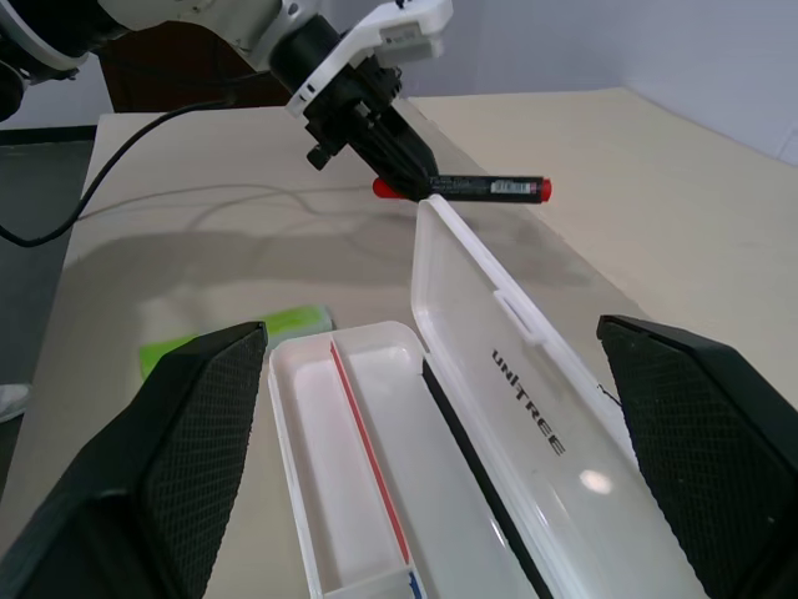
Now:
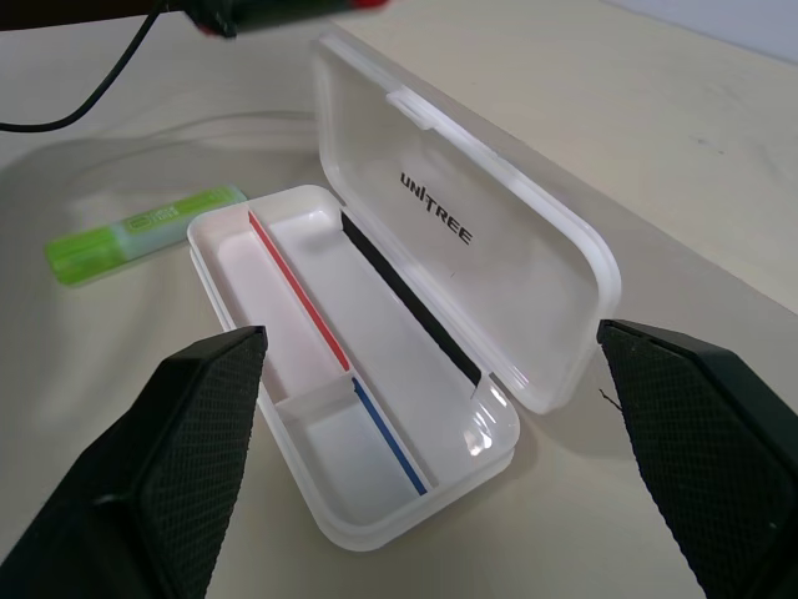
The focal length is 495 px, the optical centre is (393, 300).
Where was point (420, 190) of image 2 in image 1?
[512, 376]
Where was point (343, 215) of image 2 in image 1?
[425, 361]
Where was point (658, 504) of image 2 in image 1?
on the gripper
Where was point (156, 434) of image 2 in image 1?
on the gripper
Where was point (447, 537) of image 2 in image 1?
out of view
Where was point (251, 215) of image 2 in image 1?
[333, 345]
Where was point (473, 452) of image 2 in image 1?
out of view
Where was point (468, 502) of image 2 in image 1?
out of view
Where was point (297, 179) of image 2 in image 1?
[383, 309]
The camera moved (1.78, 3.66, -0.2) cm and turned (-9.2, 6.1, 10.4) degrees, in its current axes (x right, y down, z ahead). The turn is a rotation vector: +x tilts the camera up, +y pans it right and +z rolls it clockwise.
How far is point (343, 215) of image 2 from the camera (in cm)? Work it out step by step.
Match in image 1: (425, 361)
Lens distortion: small
With the camera's turn undone = (425, 361) rotated by (9.2, -6.1, -10.4) degrees = (376, 280)
Disparity in y = 280 - 215 = 65 px
Pixels from centre = 280 - 300 = -20 px
Depth = (focal length · move down - pixels from centre · move ahead) / disparity = (495 · 3.66 - (-20) · (-0.2)) / 65 = (1811.7 - 4) / 65 = 1807.7 / 65 = 27.8 cm
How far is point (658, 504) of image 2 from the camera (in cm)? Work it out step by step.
Match in image 1: it moves with the camera, so can't triangulate
Depth by eye ≈ 8.1 cm
